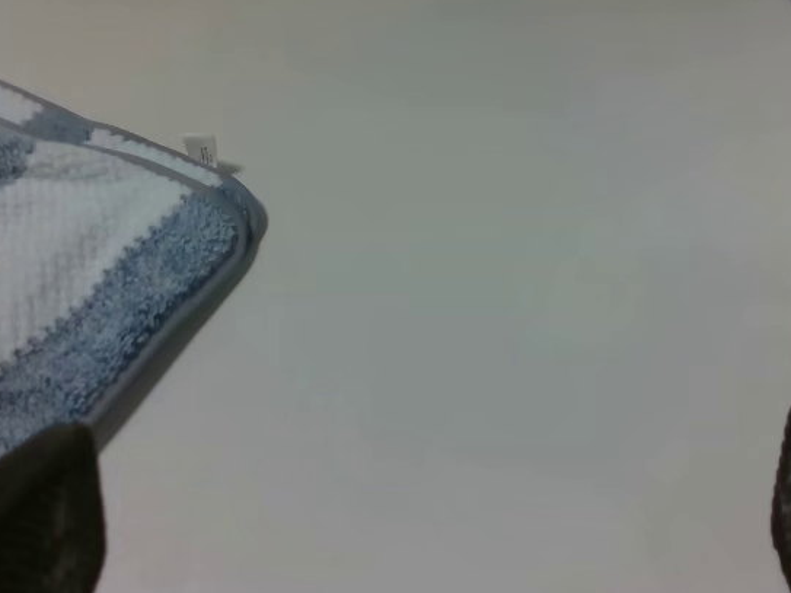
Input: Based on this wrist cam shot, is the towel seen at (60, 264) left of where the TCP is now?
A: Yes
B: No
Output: A
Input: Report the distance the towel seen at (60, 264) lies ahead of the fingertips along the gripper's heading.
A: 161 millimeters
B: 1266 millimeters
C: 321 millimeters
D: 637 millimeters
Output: C
